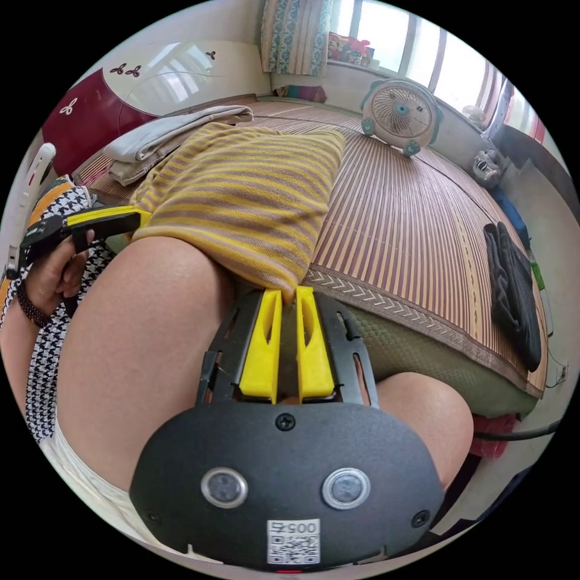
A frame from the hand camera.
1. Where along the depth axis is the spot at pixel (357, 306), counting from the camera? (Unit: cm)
18.6 centimetres
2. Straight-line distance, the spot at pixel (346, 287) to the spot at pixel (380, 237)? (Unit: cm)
10.4 centimetres
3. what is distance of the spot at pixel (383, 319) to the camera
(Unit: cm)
18.3 centimetres
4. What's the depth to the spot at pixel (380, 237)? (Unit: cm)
22.2 centimetres
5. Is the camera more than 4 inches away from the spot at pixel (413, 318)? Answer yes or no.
yes
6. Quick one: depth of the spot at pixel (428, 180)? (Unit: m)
0.355 metres
